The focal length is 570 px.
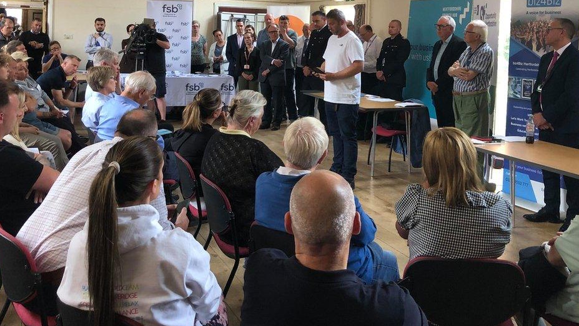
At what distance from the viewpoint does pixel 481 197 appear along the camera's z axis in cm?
220

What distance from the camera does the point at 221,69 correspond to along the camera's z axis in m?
11.1

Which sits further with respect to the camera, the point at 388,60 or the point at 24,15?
the point at 24,15

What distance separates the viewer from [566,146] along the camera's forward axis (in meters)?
4.42

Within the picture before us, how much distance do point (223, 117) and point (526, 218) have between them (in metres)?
2.69

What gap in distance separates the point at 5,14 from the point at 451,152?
36.1ft

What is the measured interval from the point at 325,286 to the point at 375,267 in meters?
1.11

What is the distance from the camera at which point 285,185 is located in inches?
91.8

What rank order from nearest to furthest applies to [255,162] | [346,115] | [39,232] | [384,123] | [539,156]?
[39,232]
[255,162]
[539,156]
[346,115]
[384,123]

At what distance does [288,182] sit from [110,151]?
830 millimetres

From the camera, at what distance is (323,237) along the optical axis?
4.47 feet

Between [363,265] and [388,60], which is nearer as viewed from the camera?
[363,265]

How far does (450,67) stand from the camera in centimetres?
612

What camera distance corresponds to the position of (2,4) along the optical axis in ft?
37.0

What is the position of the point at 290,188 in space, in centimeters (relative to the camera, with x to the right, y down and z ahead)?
(0, 10, 233)

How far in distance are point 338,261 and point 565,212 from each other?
4157 millimetres

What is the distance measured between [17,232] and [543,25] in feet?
15.1

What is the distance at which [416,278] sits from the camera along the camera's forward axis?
2.01 m

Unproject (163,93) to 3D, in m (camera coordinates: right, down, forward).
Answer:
(-1.84, -1.01, 8.24)

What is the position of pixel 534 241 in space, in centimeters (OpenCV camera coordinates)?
(184, 59, 423)

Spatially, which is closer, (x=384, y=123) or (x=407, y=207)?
(x=407, y=207)

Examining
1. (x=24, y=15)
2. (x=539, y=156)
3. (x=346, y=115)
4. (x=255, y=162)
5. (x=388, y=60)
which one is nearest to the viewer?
(x=255, y=162)

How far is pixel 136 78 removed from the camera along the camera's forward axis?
4.32 m
